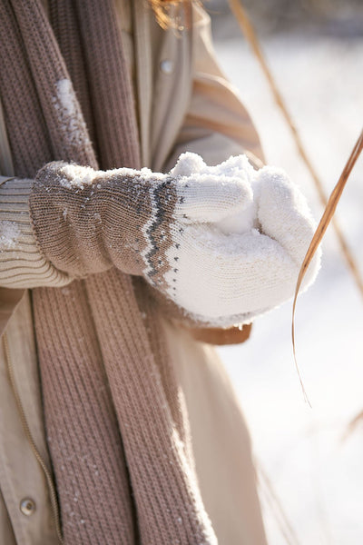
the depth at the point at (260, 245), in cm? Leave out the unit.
62.8

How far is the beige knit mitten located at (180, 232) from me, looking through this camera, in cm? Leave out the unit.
63.3

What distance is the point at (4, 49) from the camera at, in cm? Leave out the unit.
72.0

